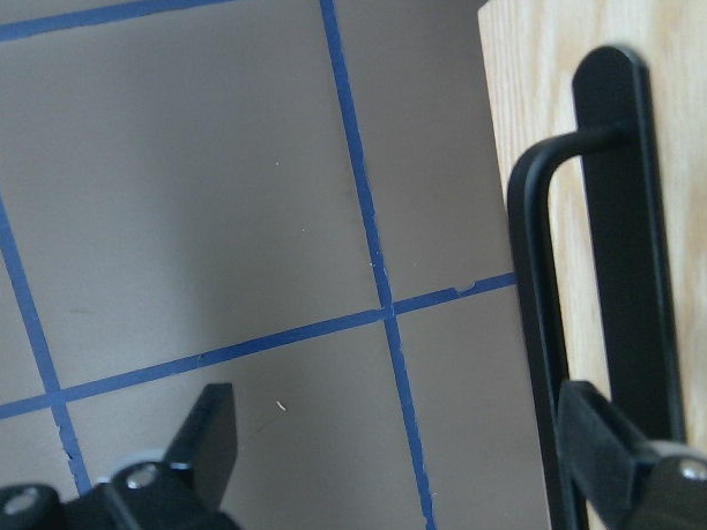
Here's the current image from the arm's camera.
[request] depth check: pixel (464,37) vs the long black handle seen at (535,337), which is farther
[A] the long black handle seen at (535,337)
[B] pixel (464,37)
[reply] B
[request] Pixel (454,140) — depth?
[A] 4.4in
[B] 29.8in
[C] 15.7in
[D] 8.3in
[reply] C
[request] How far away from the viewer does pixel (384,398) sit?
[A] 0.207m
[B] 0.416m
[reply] B
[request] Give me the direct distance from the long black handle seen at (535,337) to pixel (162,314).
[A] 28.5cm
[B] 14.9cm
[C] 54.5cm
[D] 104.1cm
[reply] A
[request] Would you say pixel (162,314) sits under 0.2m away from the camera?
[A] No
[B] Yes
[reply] A
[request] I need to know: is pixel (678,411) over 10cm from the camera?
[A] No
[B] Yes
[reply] B
